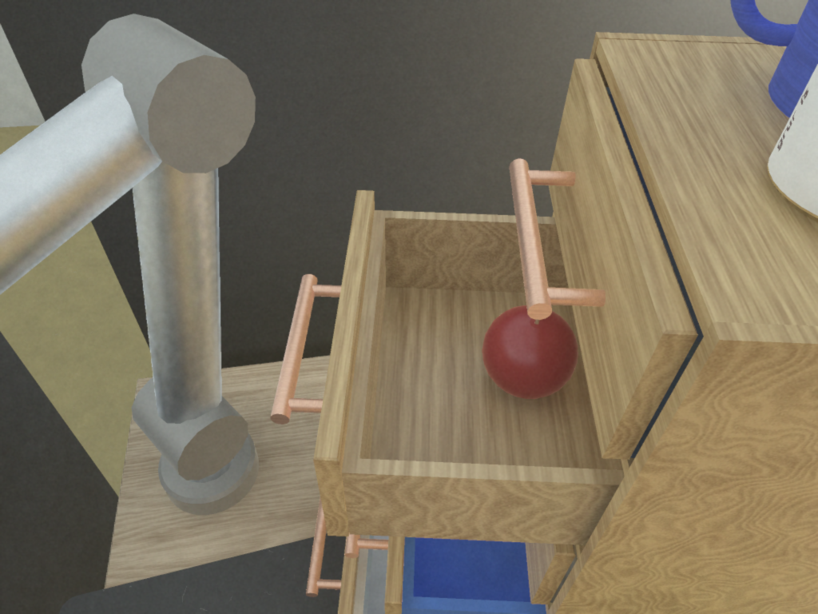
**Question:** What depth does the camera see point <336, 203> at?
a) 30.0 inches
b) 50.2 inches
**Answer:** a

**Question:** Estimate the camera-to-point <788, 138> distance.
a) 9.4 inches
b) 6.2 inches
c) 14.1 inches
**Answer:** a

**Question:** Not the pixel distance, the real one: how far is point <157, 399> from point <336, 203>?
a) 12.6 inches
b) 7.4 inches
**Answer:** a

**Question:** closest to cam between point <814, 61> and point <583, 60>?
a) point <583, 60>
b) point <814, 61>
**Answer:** b

